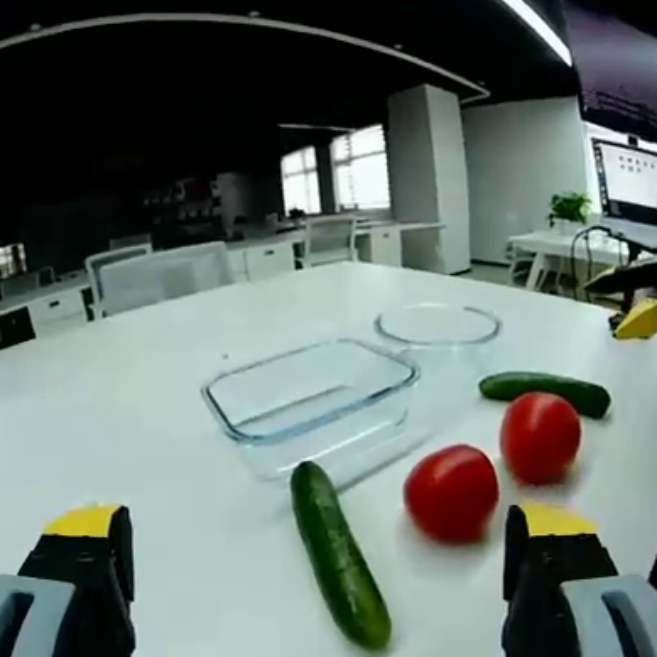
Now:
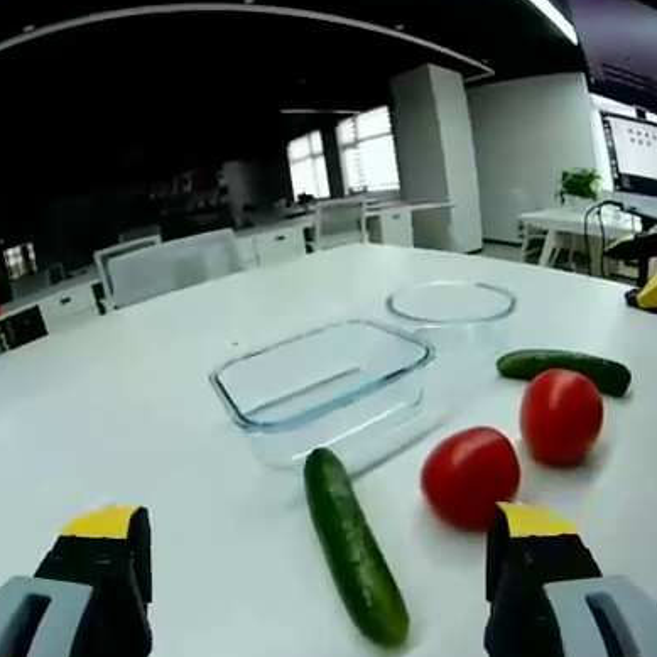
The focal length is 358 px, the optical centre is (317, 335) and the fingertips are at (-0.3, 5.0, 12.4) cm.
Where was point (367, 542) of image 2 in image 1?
[352, 551]
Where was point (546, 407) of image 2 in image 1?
[525, 428]
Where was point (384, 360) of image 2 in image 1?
[371, 379]
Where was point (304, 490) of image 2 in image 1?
[291, 501]
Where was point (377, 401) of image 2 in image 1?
[363, 418]
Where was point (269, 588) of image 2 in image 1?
[256, 593]
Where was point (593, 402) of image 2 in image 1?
[572, 424]
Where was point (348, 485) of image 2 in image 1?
[333, 497]
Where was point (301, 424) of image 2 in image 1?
[289, 438]
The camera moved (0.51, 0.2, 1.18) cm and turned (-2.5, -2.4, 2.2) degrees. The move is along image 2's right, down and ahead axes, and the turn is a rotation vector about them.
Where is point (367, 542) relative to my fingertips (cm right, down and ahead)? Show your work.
Same point in image 1: (352, 551)
Lens distortion: too large to triangulate
Depth by eye ≈ 17.5 cm
Right of the camera ≈ 2.8 cm
Down from the camera ≈ 11.6 cm
From the fingertips = (right, down, depth) − fingertips = (2.8, 11.6, 17.5) − (-0.3, 5.0, 12.4) = (3.1, 6.6, 5.1) cm
Between the fingers? no
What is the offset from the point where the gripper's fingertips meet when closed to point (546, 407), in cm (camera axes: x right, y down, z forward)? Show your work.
Same point in image 1: (525, 428)
Lens distortion: too large to triangulate
Depth by eye ≈ 21.9 cm
Right of the camera ≈ 16.7 cm
Down from the camera ≈ 5.3 cm
From the fingertips = (right, down, depth) − fingertips = (16.7, 5.3, 21.9) − (-0.3, 5.0, 12.4) = (17.0, 0.3, 9.5) cm
Between the fingers? no
